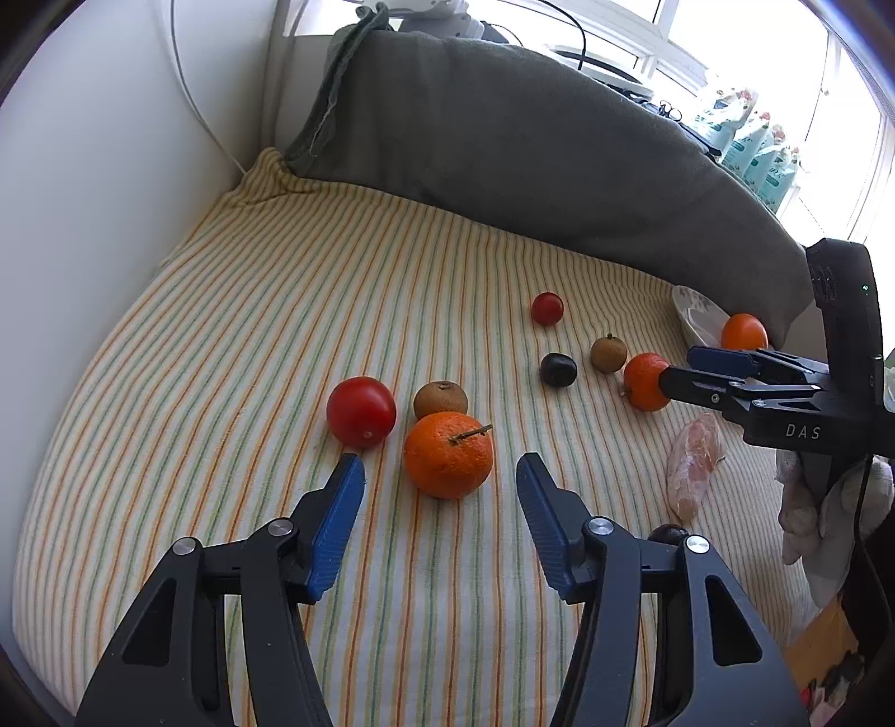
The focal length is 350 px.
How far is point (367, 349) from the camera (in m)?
0.192
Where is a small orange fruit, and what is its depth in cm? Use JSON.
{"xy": [448, 458], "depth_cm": 12.7}
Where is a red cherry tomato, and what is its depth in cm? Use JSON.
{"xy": [362, 412], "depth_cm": 14.0}
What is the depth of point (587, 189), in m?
0.291
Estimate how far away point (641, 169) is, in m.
0.262
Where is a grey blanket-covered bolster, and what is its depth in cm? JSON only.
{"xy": [495, 135], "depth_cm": 26.4}
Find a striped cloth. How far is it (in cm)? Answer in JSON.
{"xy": [194, 423], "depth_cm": 13.2}
